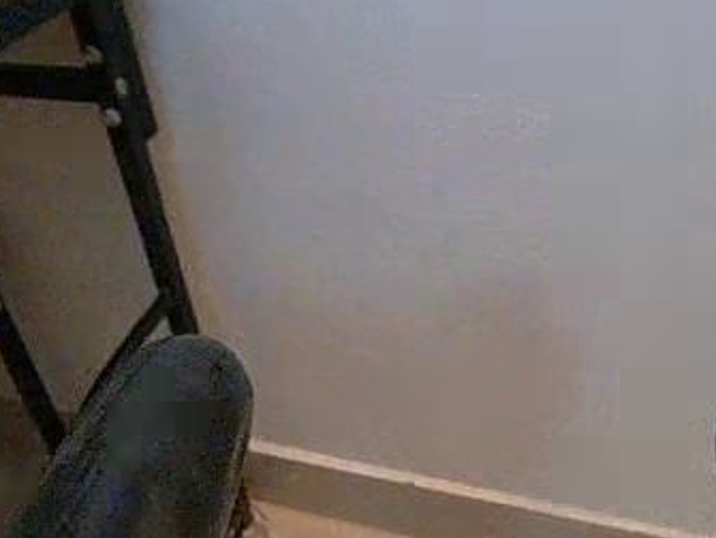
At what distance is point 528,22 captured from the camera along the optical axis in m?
0.564

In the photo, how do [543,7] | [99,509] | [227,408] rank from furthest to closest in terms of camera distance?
[543,7], [227,408], [99,509]

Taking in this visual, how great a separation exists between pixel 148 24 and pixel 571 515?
58.5 cm

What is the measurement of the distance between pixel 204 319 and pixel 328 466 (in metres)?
0.211

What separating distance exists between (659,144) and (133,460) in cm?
56.1

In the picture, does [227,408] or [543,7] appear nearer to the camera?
[227,408]

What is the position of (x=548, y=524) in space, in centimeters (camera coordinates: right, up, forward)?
(19.2, -25.8, 85.4)

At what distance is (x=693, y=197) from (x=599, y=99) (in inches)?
3.81

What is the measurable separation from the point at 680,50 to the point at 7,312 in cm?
69.6

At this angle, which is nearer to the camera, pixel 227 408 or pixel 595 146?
pixel 227 408

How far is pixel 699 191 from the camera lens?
588mm

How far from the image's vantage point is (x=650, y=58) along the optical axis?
54.8cm

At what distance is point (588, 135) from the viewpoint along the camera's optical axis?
0.594m

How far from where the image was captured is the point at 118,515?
6.6cm

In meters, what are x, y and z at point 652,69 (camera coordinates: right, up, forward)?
(0.188, 0.127, 0.552)

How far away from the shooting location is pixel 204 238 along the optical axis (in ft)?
2.579

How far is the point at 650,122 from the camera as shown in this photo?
1.882ft

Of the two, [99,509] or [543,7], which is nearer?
[99,509]

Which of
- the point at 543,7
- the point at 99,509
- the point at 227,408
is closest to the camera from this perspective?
the point at 99,509

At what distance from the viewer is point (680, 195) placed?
59.5 cm

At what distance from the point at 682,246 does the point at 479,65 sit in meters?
0.196

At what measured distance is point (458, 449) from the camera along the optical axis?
0.848 meters

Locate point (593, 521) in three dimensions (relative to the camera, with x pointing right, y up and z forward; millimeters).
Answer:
(231, -250, 829)
